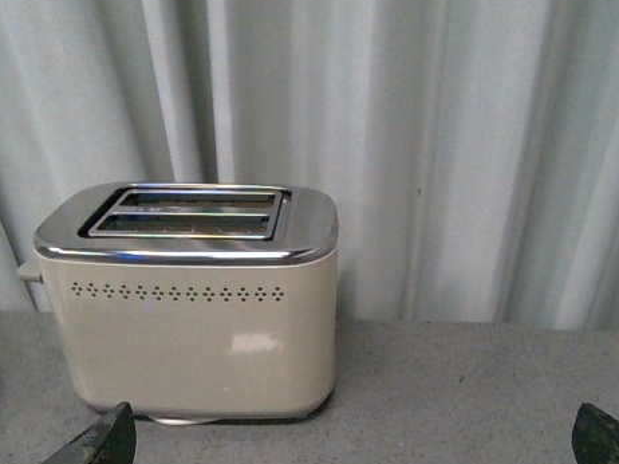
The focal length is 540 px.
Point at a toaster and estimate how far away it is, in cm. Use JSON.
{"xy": [190, 303], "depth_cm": 42.1}
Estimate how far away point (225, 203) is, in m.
0.499
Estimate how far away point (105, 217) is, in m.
0.456
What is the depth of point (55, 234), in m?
0.430
